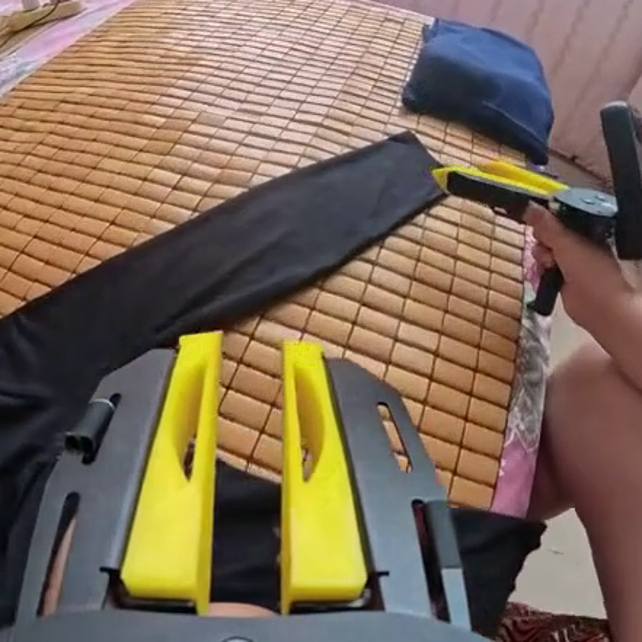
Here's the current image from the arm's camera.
farther item, point 585,492 vs point 542,437 ... point 542,437
point 585,500 compared to point 549,505, nearer ... point 585,500
nearer item, point 556,390 vs point 593,457 ... point 593,457
depth at point 577,421 ... 34.6 cm
point 549,505 ↔ point 542,437 distance ... 7.5 cm
